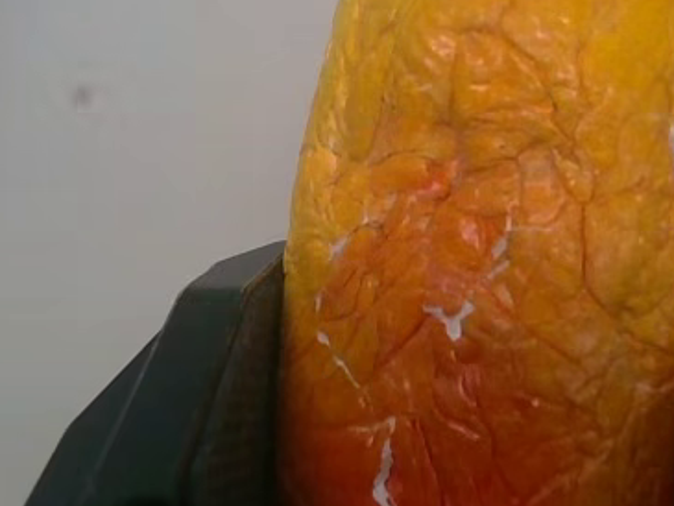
- Does the mango at (514, 220) lie beyond 0.03m of the camera?
= Yes
- distance camera the spot at (617, 484)
(Unit: m) Roughly is fine.
= 0.07
- Tell me the distance between the mango at (514, 220) and the spot at (514, 24). (Unit: m) Roughly is fine.
= 0.02
